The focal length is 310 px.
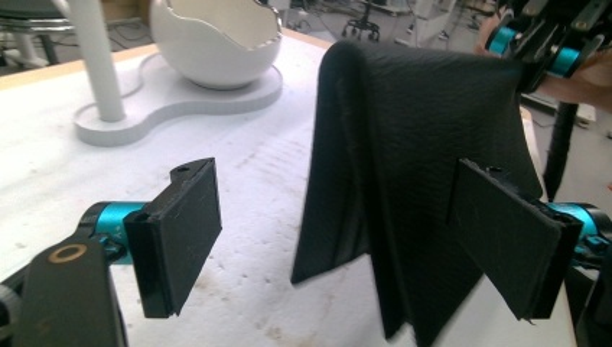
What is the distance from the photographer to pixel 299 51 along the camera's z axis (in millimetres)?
543

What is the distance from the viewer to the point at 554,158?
0.343m

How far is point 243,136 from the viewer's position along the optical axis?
0.309 meters

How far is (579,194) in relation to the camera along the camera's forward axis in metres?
1.665

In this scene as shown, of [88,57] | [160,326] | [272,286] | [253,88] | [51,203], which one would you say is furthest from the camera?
[253,88]

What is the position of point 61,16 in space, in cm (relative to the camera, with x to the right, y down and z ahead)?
(-66.4, -42.5, 84.4)

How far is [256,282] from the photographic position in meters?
0.189

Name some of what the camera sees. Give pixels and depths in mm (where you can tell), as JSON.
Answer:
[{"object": "hanging cloth", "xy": [403, 145]}, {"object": "bowl", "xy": [217, 44], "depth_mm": 290}]

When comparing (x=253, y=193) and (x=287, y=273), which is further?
(x=253, y=193)

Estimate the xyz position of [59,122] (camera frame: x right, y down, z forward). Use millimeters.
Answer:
(-221, -46, 279)

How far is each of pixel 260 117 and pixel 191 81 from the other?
0.294 ft

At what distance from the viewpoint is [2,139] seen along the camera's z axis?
249 mm

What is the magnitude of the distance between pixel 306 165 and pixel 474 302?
6.58 inches

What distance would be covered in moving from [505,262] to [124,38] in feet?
8.558

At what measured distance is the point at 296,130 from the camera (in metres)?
0.334

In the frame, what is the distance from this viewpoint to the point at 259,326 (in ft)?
0.556

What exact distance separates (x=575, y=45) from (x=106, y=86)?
1.089ft

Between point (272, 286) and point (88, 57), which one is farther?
point (88, 57)
